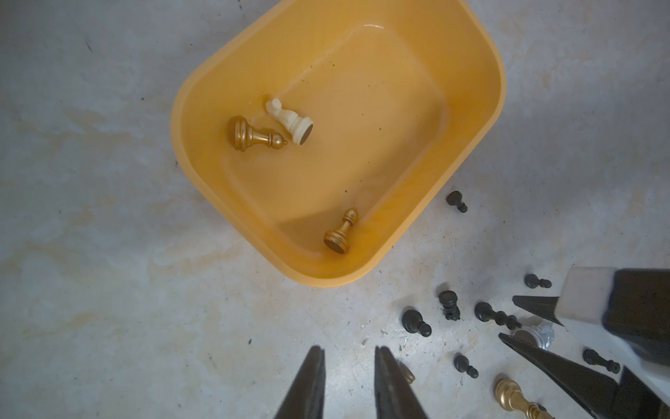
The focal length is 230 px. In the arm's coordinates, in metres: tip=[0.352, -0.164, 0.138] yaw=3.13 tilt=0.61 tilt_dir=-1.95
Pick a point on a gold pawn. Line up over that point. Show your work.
Gold pawn: at (510, 397)
Going straight down, the gripper lands at: (308, 289)
Offset right in the image ≈ 0.205 m
Offset up in the image ≈ -0.110 m
Image right, in the arm's axes = (cos(yaw), sin(yaw)) = (cos(3.13), sin(3.13)) = (-1.000, 0.012)
Image up, in the arm's axes = (-sin(yaw), cos(yaw)) = (-0.012, -1.000)
Move = offset right × image right + offset up × image up = 0.205 × (-1.000, 0.012) + (-0.110) × (-0.012, -1.000) = (-0.204, 0.112) m
Target = tip + move = (0.352, -0.164) + (-0.204, 0.112) = (0.148, -0.052) m
Distance to move = √((-0.204)² + 0.112²) = 0.233 m
Already lined up (within 0.02 m)? 0.233 ≥ 0.02, so no
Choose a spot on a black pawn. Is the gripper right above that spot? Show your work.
Black pawn: at (415, 325)
Going straight down, the gripper lands at: (308, 289)
Offset right in the image ≈ 0.099 m
Offset up in the image ≈ -0.033 m
Image right, in the arm's axes = (cos(yaw), sin(yaw)) = (cos(3.13), sin(3.13)) = (-1.000, 0.012)
Image up, in the arm's axes = (-sin(yaw), cos(yaw)) = (-0.012, -1.000)
Move = offset right × image right + offset up × image up = 0.099 × (-1.000, 0.012) + (-0.033) × (-0.012, -1.000) = (-0.099, 0.034) m
Target = tip + move = (0.352, -0.164) + (-0.099, 0.034) = (0.253, -0.130) m
Distance to move = √((-0.099)² + 0.034²) = 0.105 m
Lined up (within 0.02 m)? 0.105 ≥ 0.02, so no
